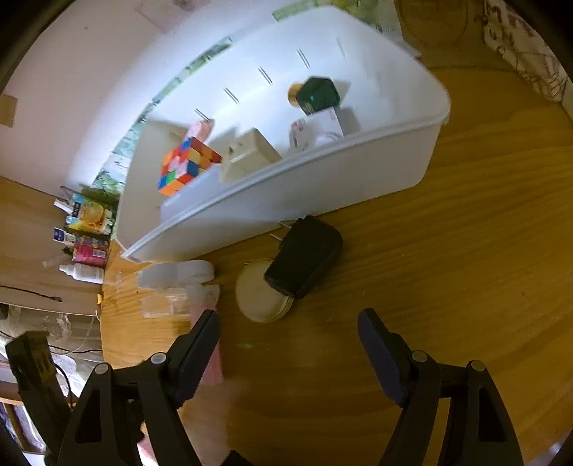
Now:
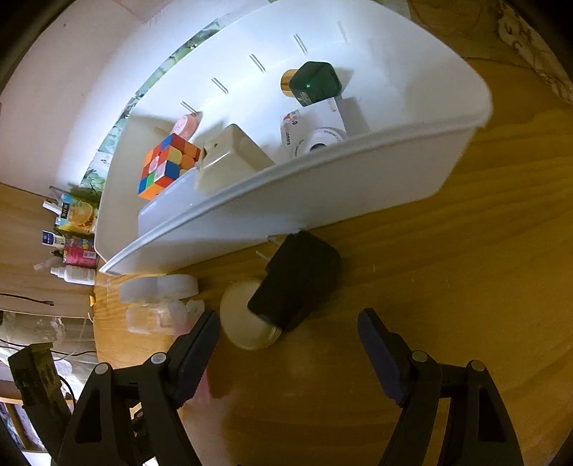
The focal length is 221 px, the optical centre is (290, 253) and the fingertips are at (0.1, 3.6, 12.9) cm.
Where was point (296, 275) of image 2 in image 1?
[305, 251]
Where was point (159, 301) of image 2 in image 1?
[178, 285]
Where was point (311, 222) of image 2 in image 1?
[316, 208]
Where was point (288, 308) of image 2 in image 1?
[298, 279]
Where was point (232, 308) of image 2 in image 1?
[246, 287]
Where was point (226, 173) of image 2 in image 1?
[248, 167]
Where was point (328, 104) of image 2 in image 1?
[329, 113]
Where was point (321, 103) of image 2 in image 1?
[323, 112]
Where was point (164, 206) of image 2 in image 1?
[187, 197]
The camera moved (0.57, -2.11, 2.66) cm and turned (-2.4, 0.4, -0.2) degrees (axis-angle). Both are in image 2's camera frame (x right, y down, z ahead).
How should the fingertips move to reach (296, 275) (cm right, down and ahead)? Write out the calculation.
In image 1: (305, 251)
Lens distortion: small
Without the rotation = (305, 251) rotated by (2.4, -0.4, 0.2) degrees = (303, 242)
Disparity in y = 242 - 275 = -33 px
Pixels from centre = 242 - 253 = -11 px
Depth = (focal length · move down - pixels from centre · move ahead) / disparity = (221 · (-2.11) - (-11) · 2.66) / (-33) = (-466.31 - (-29.26)) / (-33) = -437.05 / (-33) = 13.2 cm
Right of the camera = (x - centre x) · depth / focal length = (296 - 290) · 13.2 / 221 = 0.4 cm
Down from the camera = (y - centre y) · depth / focal length = (275 - 253) · 13.2 / 221 = 1.3 cm
From the fingertips = (right, down, depth) - fingertips = (0.4, 1.3, 13.2) - (0.1, 3.6, 12.9) = (0.3, -2.3, 0.3) cm
Is that point where the fingertips would close? no
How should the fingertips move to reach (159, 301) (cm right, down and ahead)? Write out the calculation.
In image 1: (178, 285)
Lens distortion: too large to triangulate
Depth ≈ 17.8 cm
Right of the camera ≈ -12.3 cm
Down from the camera ≈ 4.5 cm
From the fingertips = (right, down, depth) - fingertips = (-12.3, 4.5, 17.8) - (0.1, 3.6, 12.9) = (-12.4, 0.9, 4.9) cm
Is that point where the fingertips would close? no
